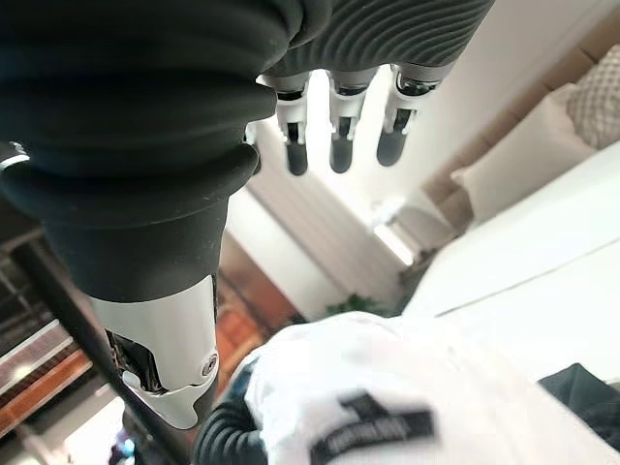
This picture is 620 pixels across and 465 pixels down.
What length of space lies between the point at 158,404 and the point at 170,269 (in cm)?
4.4

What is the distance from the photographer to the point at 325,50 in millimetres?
88

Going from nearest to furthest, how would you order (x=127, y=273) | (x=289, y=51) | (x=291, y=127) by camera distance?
(x=127, y=273) → (x=289, y=51) → (x=291, y=127)

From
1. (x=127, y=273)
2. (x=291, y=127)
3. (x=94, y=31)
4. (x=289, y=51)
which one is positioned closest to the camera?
(x=94, y=31)

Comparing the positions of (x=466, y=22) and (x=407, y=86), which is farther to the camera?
(x=407, y=86)

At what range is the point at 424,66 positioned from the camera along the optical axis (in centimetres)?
10.0

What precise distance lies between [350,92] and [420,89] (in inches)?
1.10

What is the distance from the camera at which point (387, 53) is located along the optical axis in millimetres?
90

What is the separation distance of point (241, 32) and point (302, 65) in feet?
0.17

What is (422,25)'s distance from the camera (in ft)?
0.26

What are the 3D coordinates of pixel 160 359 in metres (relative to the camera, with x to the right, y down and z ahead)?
(-0.033, 0.028, 0.075)

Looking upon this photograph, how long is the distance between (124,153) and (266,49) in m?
0.03

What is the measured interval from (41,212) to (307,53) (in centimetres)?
7.8

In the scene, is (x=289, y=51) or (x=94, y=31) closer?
(x=94, y=31)

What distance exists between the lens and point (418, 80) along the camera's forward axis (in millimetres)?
111

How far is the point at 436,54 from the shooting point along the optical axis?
3.67 inches

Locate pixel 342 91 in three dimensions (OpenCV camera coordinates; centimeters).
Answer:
(1.9, -6.6, 13.0)

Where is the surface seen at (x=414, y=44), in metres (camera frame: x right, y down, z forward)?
(0.033, -0.057, 0.087)

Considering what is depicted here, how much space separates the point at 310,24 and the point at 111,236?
59mm

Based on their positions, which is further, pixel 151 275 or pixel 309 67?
pixel 309 67

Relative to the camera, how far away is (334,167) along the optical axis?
0.18 meters

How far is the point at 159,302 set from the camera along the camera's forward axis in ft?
0.22

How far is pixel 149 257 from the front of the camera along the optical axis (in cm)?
6.1
